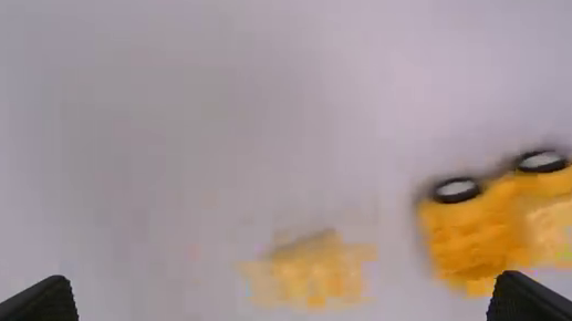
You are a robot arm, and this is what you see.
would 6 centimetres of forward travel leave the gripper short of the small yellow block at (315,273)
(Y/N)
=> Y
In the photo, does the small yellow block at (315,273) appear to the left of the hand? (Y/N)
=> N
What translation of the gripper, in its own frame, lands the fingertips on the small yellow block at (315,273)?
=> right 1.8 centimetres, down 9.8 centimetres, forward 11.2 centimetres
